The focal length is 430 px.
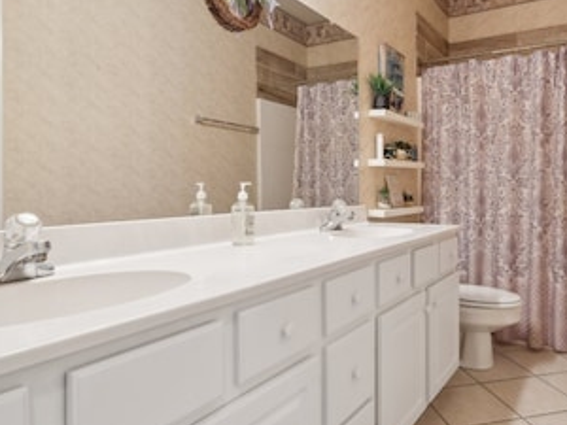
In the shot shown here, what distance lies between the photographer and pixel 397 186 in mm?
2499

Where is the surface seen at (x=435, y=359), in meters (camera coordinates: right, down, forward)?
(0.62, 0.59, 1.68)

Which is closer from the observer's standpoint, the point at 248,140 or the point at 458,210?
the point at 248,140

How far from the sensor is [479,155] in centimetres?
250

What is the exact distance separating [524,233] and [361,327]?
169cm

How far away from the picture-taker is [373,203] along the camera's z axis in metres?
2.30

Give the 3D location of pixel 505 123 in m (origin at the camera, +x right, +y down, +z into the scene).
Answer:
(1.35, -0.54, 2.40)

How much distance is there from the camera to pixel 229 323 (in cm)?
81

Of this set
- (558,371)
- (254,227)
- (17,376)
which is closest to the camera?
(17,376)

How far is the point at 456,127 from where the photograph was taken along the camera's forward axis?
2569 millimetres

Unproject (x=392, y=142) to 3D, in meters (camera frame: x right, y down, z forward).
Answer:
(0.66, -0.41, 2.44)

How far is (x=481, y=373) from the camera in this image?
215 cm

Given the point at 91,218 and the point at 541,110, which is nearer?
the point at 91,218

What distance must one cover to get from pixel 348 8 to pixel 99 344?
1.94 meters

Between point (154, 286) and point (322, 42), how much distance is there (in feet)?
4.39

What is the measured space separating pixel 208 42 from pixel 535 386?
6.81 feet

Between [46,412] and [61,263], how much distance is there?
1.87ft

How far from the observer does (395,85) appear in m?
2.42

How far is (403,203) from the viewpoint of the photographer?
98.3 inches

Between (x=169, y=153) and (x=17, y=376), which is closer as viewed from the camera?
(x=17, y=376)

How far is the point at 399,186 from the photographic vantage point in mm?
2517

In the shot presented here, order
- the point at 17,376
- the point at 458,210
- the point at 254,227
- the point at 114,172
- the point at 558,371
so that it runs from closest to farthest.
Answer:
the point at 17,376
the point at 114,172
the point at 254,227
the point at 558,371
the point at 458,210

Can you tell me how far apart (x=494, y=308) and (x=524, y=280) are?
0.49 meters
